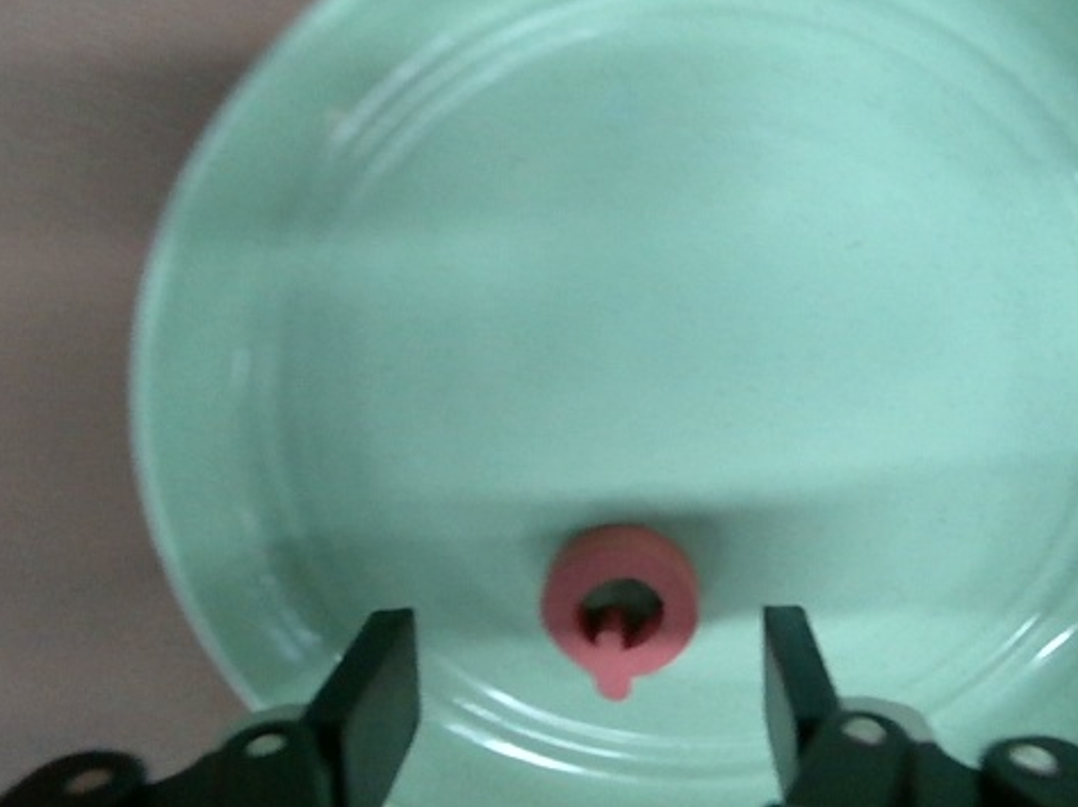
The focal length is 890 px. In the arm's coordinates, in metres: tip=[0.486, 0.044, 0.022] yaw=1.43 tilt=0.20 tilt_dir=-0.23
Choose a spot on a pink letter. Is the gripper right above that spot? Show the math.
Pink letter: at (623, 607)
Spot straight below the gripper: (592, 598)
Error right in the picture ~ 0.006 m
Error up in the picture ~ -0.005 m
Picture right, in the arm's axes = (cos(yaw), sin(yaw)) = (cos(1.43), sin(1.43)) = (0.140, 0.990)
Picture up, in the arm's axes = (-sin(yaw), cos(yaw)) = (-0.990, 0.140)
Move = error right * picture right + error up * picture up = 0.006 * (0.140, 0.990) + (-0.005) * (-0.990, 0.140) = (0.006, 0.005) m
Goal = tip + move = (0.486, 0.044) + (0.006, 0.005) = (0.492, 0.049) m
Length of the move = sqrt(0.006**2 + 0.005**2) = 0.008 m
Lined up (within 0.02 m)? 0.008 < 0.02, so yes
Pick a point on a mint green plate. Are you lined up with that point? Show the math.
Mint green plate: at (709, 69)
Spot straight below the gripper: (592, 598)
Error right in the picture ~ 0.023 m
Error up in the picture ~ 0.101 m
Picture right, in the arm's axes = (cos(yaw), sin(yaw)) = (cos(1.43), sin(1.43)) = (0.140, 0.990)
Picture up, in the arm's axes = (-sin(yaw), cos(yaw)) = (-0.990, 0.140)
Move = error right * picture right + error up * picture up = 0.023 * (0.140, 0.990) + 0.101 * (-0.990, 0.140) = (-0.097, 0.037) m
Goal = tip + move = (0.486, 0.044) + (-0.097, 0.037) = (0.389, 0.081) m
Length of the move = sqrt((-0.097)**2 + 0.037**2) = 0.104 m
Lined up (within 0.02 m)? 0.104 >= 0.02, so no
